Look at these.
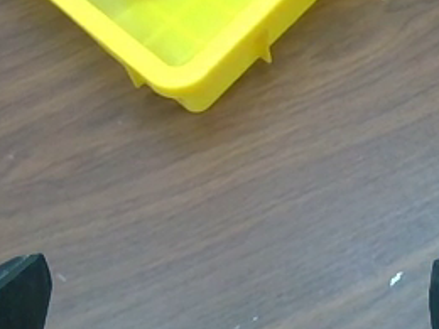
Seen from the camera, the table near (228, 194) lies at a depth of 13.9 inches.
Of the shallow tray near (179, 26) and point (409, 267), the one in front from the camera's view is point (409, 267).
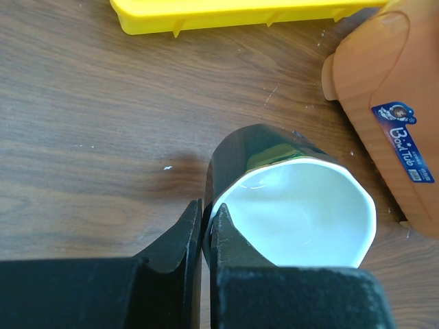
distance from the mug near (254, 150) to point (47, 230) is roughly 7.9 inches
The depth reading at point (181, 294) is 2.4 inches.
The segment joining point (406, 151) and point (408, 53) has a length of 4.8 inches.
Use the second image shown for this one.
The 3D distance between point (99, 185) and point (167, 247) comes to 7.4 inches.
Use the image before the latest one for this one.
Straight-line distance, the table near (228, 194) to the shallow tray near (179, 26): 4.4 inches.
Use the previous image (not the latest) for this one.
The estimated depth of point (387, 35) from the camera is 14.8 inches.
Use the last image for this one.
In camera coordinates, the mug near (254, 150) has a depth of 5.5 inches.
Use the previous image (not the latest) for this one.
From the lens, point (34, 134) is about 15.1 inches away.
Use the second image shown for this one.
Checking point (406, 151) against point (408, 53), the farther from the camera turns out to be point (406, 151).
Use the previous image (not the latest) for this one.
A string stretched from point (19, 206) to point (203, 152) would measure 4.1 inches.
